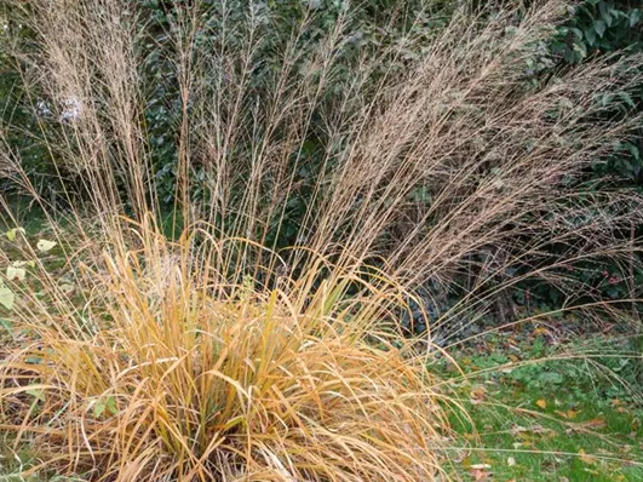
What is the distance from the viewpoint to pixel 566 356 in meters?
3.24

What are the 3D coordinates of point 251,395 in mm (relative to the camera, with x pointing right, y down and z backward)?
(-220, 482, -2703)

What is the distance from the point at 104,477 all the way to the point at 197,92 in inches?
66.8

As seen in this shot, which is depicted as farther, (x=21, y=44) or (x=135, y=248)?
(x=21, y=44)

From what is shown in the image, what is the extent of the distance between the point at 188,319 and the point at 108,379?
0.35 meters

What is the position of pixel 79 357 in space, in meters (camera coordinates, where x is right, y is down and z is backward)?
(-0.78, 0.38, -2.77)

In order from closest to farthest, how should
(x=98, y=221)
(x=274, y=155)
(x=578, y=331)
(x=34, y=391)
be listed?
1. (x=34, y=391)
2. (x=98, y=221)
3. (x=274, y=155)
4. (x=578, y=331)

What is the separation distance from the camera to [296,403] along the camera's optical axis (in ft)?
9.21

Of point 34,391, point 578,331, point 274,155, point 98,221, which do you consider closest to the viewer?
point 34,391

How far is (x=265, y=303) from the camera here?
10.1 ft

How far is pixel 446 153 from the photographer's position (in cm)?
352

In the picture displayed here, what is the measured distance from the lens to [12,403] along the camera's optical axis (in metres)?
3.12

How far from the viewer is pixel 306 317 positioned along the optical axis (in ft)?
9.79

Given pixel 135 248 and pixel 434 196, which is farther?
pixel 434 196

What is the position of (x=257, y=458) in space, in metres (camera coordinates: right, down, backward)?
(-0.21, 0.70, -2.80)

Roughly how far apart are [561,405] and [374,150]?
1.77 metres

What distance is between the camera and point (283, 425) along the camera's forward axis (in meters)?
2.78

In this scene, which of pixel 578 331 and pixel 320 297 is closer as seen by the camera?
pixel 320 297

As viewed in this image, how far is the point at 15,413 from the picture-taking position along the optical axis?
10.1ft

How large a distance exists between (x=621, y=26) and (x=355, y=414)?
143 inches

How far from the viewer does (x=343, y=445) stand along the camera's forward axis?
8.87ft

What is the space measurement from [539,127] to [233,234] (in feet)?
5.16

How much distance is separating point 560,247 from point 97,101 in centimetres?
340
